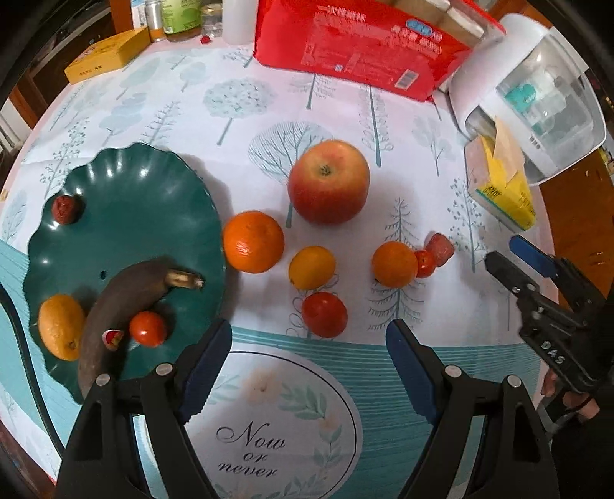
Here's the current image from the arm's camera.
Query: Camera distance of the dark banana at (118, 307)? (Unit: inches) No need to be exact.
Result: Roughly 5 in
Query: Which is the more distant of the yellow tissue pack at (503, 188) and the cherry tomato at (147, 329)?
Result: The yellow tissue pack
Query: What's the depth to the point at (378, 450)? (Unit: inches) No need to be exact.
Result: Roughly 7 in
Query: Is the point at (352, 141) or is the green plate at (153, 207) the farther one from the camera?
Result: The point at (352, 141)
